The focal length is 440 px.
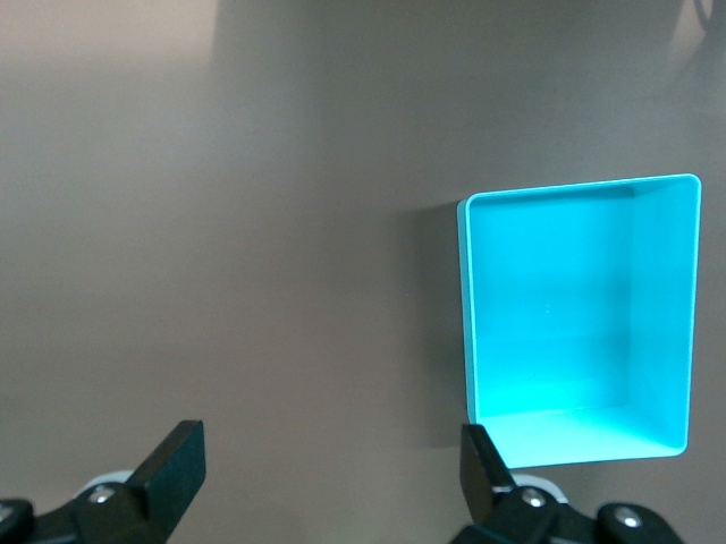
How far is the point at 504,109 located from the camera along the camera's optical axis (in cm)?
52.8

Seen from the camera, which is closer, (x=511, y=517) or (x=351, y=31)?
(x=511, y=517)

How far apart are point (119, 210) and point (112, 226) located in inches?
0.91

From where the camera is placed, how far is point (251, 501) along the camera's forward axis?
2.080 ft

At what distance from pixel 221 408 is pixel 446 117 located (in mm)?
487

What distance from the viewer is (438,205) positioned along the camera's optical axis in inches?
21.68

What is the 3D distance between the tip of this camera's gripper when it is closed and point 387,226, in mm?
413

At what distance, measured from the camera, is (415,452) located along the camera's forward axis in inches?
24.14

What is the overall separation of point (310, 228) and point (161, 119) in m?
0.226

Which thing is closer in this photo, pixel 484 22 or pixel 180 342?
pixel 484 22

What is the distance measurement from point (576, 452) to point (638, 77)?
0.449m

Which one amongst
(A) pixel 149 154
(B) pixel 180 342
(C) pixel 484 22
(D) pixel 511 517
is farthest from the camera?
(B) pixel 180 342

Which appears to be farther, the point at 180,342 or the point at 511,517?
the point at 180,342

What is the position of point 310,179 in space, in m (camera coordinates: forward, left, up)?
(0.549, 0.069, 0.118)

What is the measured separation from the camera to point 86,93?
1.758 ft

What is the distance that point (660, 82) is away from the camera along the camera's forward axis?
519mm

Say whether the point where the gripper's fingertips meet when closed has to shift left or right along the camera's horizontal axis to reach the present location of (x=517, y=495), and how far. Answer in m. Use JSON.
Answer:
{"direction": "right", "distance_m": 0.048}

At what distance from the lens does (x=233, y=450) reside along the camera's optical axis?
0.620 m

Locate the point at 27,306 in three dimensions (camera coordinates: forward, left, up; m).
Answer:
(0.588, 0.457, -0.044)

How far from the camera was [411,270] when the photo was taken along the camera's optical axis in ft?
1.859

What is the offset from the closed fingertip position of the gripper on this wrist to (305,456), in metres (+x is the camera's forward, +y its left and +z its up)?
(0.455, 0.074, -0.198)

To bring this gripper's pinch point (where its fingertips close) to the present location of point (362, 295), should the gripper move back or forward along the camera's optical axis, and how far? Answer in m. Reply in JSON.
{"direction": "forward", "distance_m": 0.410}

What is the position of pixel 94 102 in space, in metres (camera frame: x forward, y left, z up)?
(0.538, 0.335, 0.212)

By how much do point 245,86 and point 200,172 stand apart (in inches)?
4.71

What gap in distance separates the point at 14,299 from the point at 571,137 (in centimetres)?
75.4

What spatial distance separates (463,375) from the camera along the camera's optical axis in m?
0.591

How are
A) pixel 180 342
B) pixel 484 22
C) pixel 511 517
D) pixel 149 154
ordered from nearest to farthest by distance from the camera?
pixel 511 517
pixel 484 22
pixel 149 154
pixel 180 342
